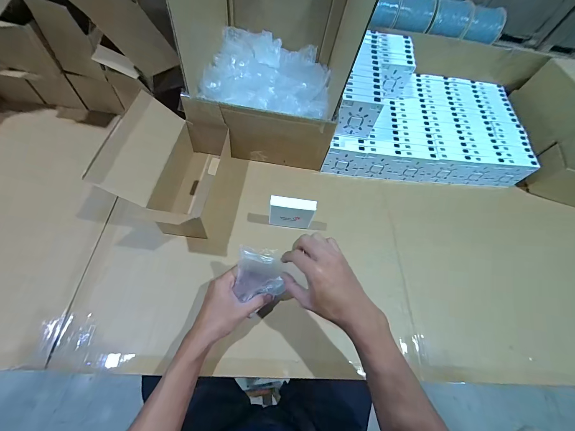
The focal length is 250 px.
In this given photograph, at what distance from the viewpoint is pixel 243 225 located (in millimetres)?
526

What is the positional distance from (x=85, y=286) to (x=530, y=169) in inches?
38.50

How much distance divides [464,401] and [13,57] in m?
1.821

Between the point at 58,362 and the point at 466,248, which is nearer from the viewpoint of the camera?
the point at 58,362

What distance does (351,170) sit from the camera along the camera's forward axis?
0.610m

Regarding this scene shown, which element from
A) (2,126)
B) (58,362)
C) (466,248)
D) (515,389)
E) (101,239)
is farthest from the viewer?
(515,389)

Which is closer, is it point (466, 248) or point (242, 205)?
point (242, 205)

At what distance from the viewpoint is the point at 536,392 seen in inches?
46.60

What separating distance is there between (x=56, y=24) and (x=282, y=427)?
0.808 m

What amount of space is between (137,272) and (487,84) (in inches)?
40.72

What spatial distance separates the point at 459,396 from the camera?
1090 mm

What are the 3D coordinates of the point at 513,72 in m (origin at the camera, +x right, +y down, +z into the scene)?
(0.649, -0.411, 0.718)

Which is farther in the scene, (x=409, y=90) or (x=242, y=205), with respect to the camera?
(x=409, y=90)

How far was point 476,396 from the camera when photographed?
1.090 meters

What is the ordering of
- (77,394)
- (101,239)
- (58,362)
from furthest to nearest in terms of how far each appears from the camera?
(77,394) → (101,239) → (58,362)

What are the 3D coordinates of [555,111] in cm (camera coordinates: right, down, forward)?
(68.6, -26.6, 63.8)

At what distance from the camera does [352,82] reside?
1.720ft

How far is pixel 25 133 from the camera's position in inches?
22.09

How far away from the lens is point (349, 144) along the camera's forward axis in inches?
22.13

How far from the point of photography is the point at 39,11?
429mm

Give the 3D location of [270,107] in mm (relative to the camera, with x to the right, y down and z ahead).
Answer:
(-37, -229, 531)

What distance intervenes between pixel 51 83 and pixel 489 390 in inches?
73.36

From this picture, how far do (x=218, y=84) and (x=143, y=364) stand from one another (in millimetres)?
508
